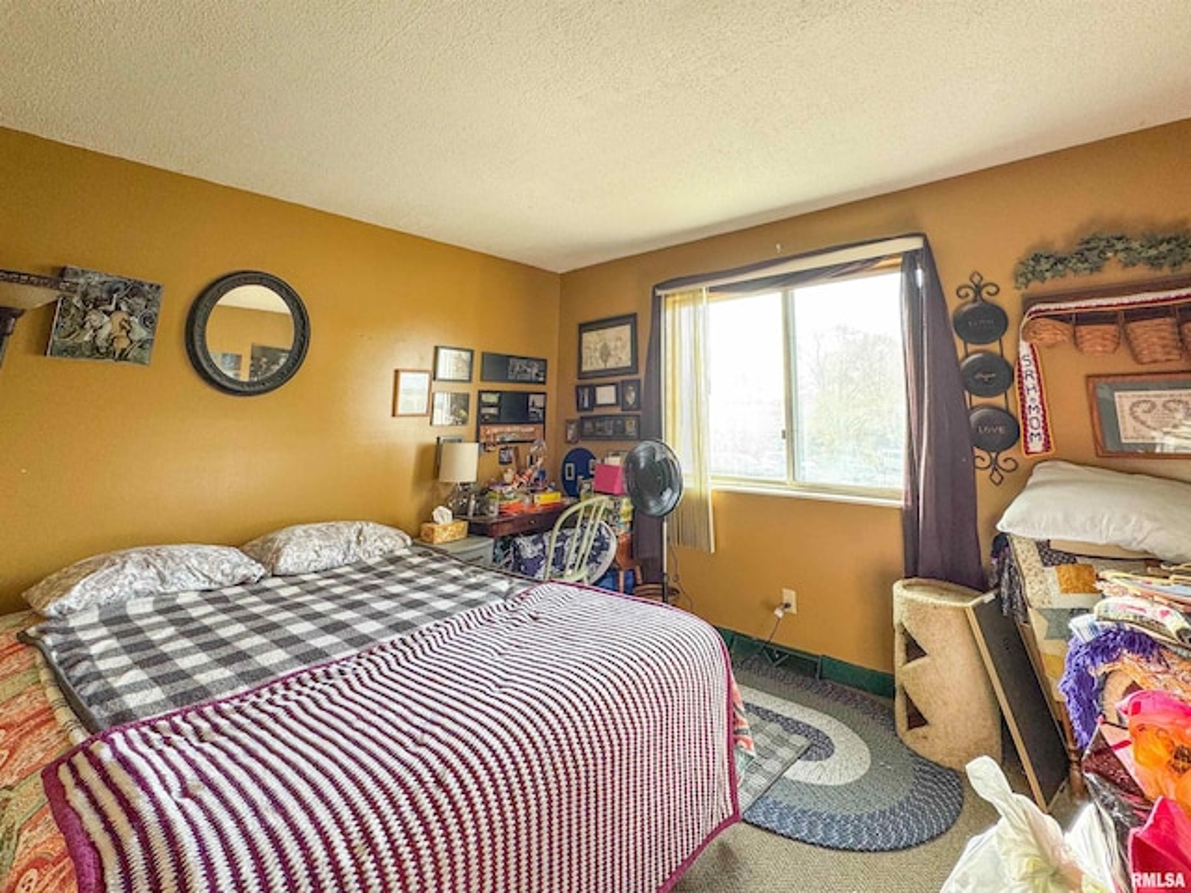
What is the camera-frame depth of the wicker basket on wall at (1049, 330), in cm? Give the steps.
Opposite edges: (1020, 332), (1073, 332)
True size across the view ≈ 21.0 cm
Apparent size = 1073 − 1020 = 53 px
Focal length ≈ 500 px
Distance from the camera = focal length × true size ÷ apparent size = 500 × 21.0 ÷ 53 = 198.1 cm
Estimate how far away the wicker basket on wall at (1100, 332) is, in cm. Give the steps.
Opposite edges: (1073, 334), (1120, 334)
True size across the view ≈ 18.1 cm
Apparent size = 1120 − 1073 = 47 px
Distance from the camera = focal length × true size ÷ apparent size = 500 × 18.1 ÷ 47 = 192.6 cm
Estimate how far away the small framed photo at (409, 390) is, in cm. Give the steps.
Opposite edges: (411, 369), (411, 417)
True size across the view ≈ 29.0 cm
Apparent size = 417 − 369 = 48 px
Distance from the camera = focal length × true size ÷ apparent size = 500 × 29.0 ÷ 48 = 302.1 cm
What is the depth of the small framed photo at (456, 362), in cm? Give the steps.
Opposite edges: (433, 364), (473, 364)
True size across the view ≈ 26.2 cm
Apparent size = 473 − 433 = 40 px
Distance from the camera = focal length × true size ÷ apparent size = 500 × 26.2 ÷ 40 = 327.5 cm
